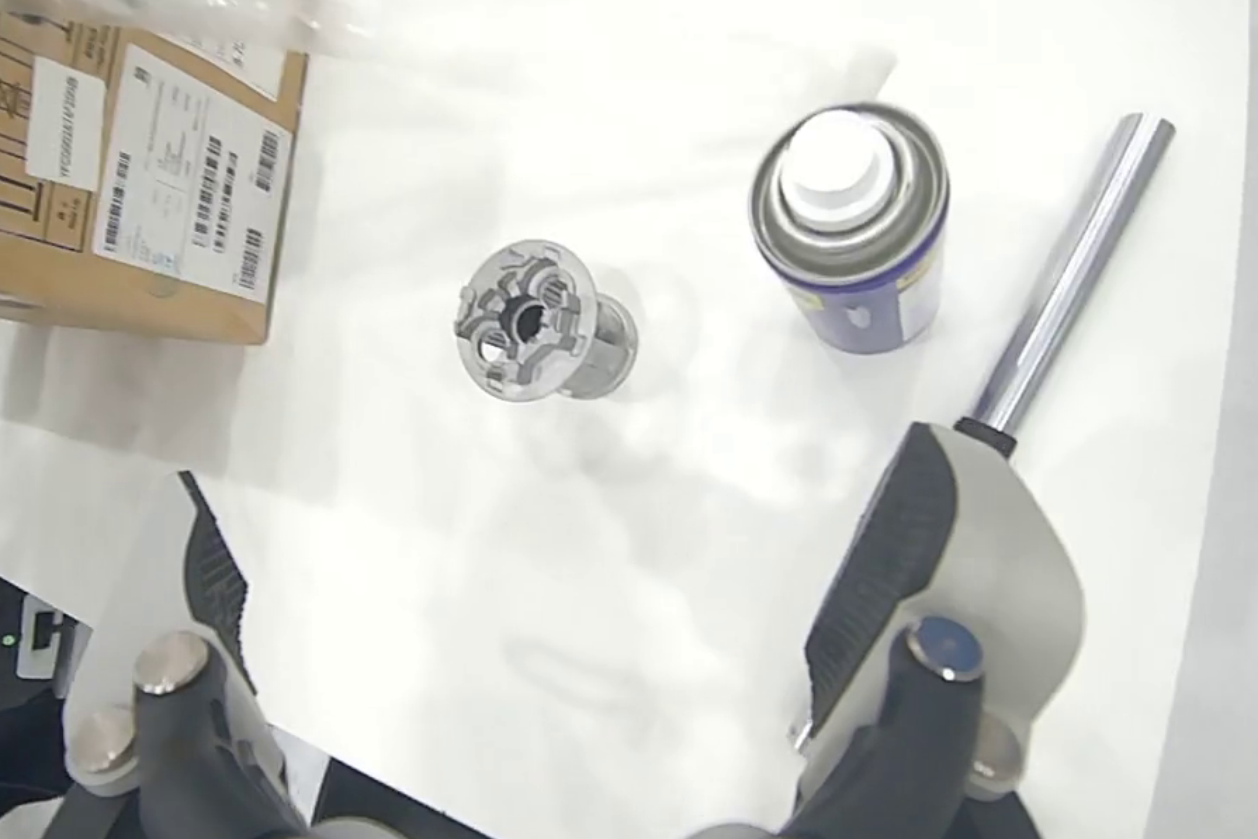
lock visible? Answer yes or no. No.
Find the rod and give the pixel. (1075, 260)
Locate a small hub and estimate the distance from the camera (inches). (537, 323), 9.5 in
